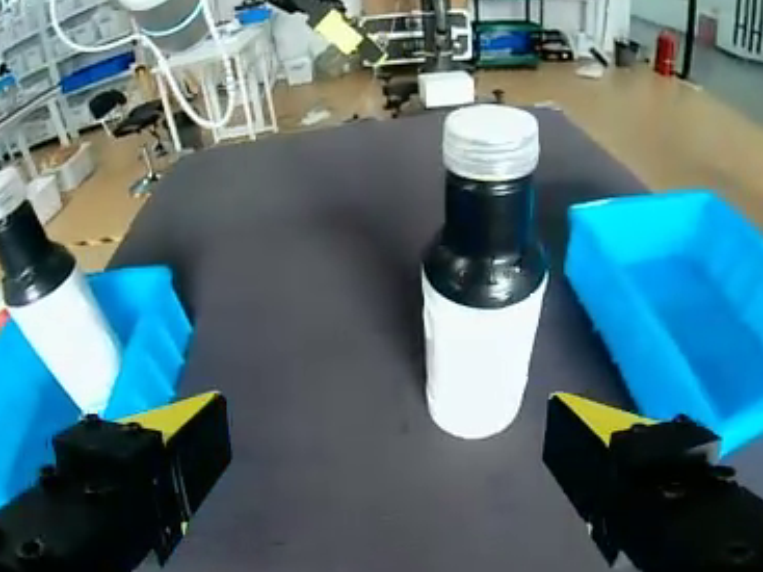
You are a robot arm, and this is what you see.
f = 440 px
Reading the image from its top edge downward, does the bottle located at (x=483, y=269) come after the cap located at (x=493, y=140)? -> yes
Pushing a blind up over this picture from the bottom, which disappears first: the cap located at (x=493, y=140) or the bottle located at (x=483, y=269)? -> the bottle
